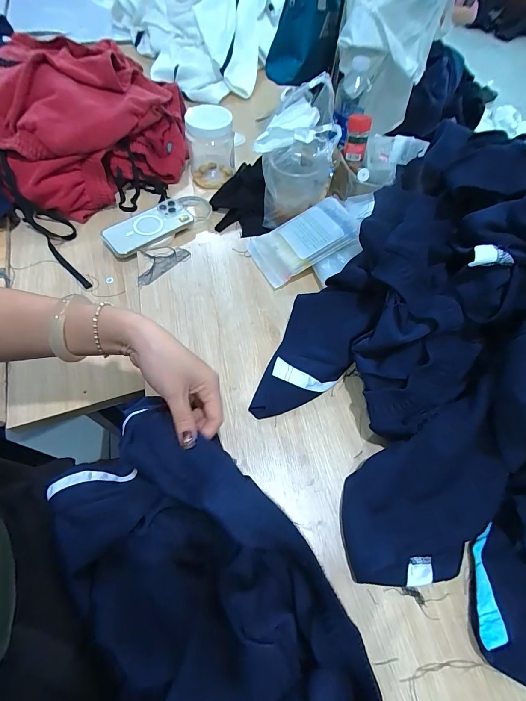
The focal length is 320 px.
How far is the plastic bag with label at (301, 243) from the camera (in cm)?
54.4
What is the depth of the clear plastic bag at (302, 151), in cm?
55.1
